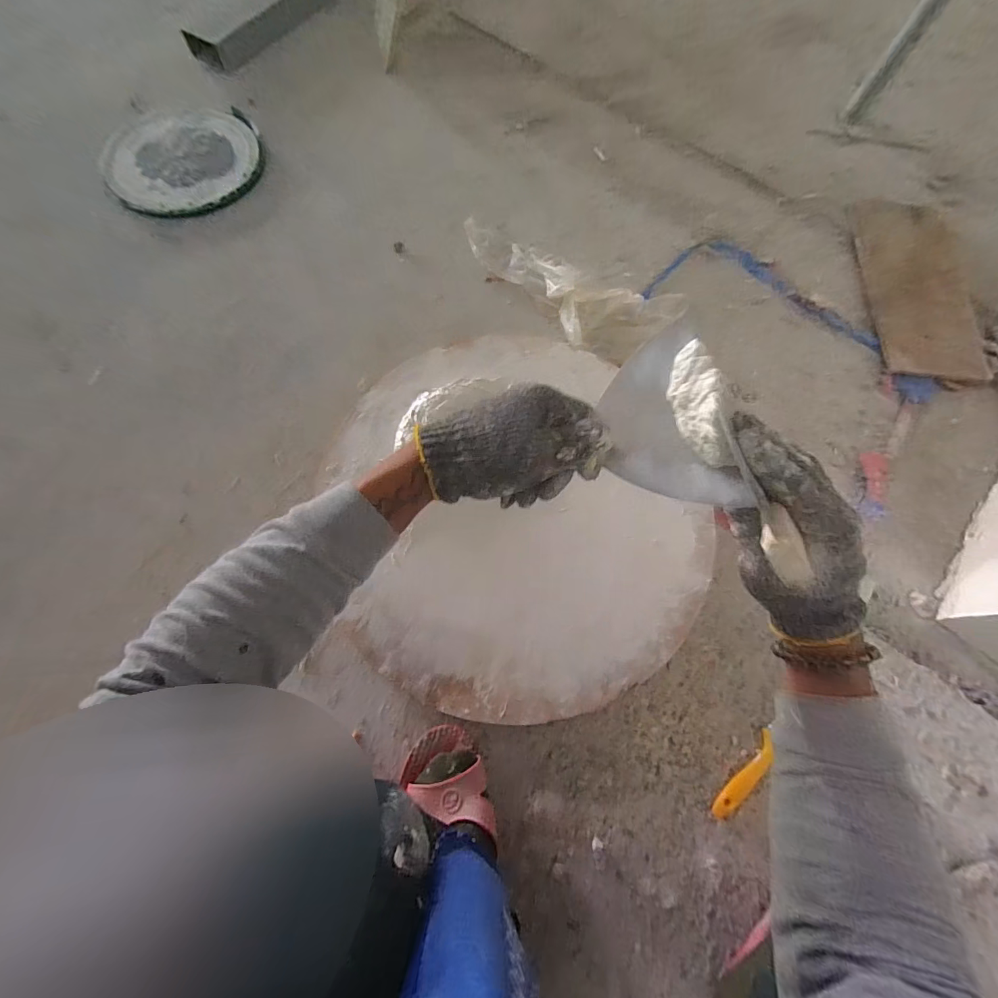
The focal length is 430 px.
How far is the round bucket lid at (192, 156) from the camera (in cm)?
87.1
